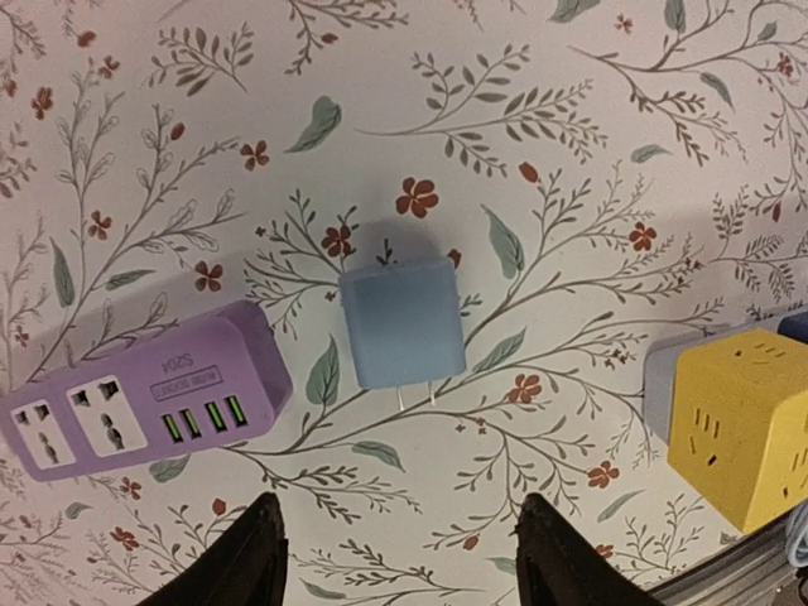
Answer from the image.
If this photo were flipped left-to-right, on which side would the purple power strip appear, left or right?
Right.

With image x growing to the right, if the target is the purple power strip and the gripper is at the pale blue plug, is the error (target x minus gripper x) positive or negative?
Negative.

